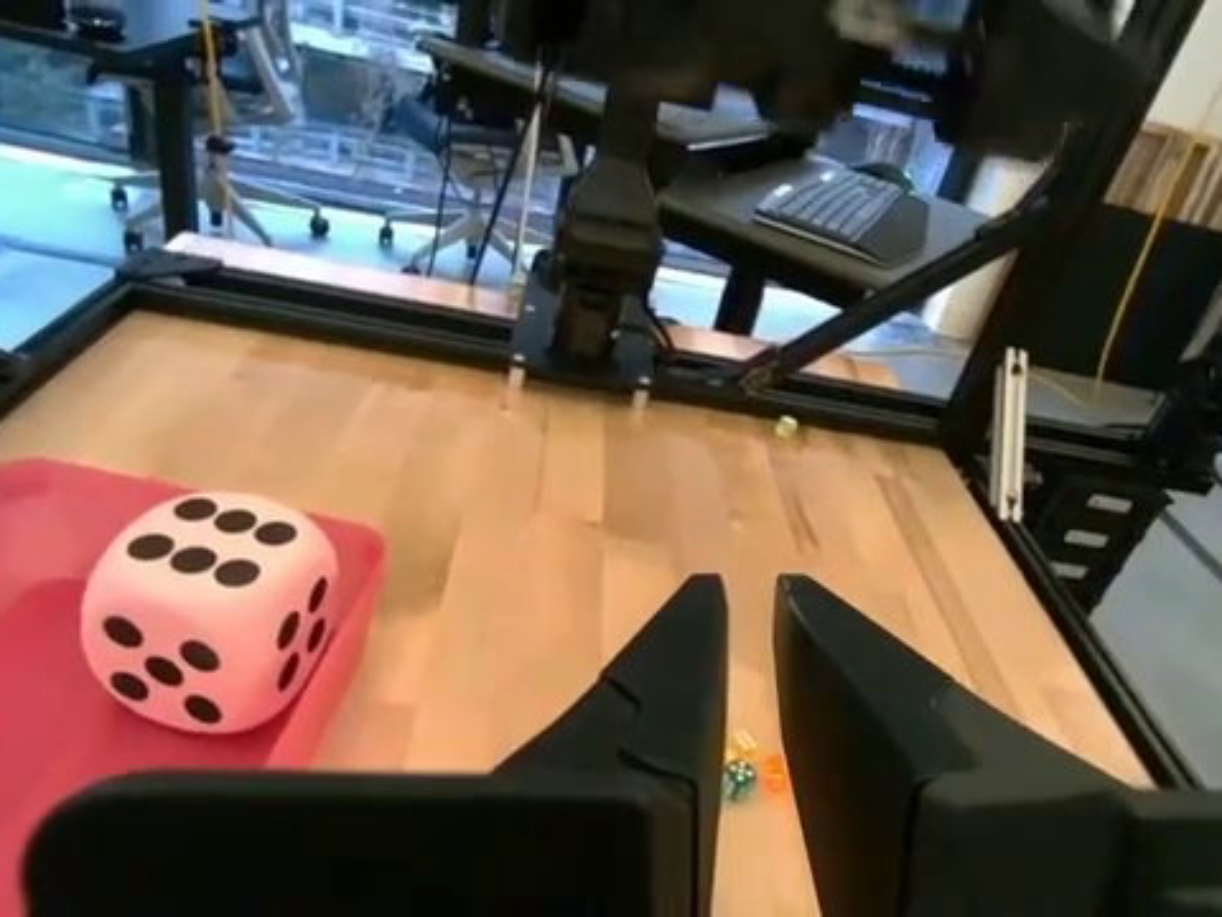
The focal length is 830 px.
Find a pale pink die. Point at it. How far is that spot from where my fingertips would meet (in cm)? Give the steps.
Where the fingertips would meet: pixel (740, 611), depth ≈ 11.0 cm
Pale pink die: pixel (212, 607), depth ≈ 32.6 cm
Forward = object depth - fingertip depth = 32.6 - 11.0 = 21.6 cm
Right of the fingertips ≈ -19.0 cm
Down from the fingertips ≈ 3.7 cm
Distance = sqrt(forward^2 + right^2 + down^2) = sqrt(21.6^2 + (-19.0)^2 + 3.7^2) = 29.0 cm
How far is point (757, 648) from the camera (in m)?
0.502
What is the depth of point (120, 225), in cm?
258.2
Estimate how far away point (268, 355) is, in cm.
63.7
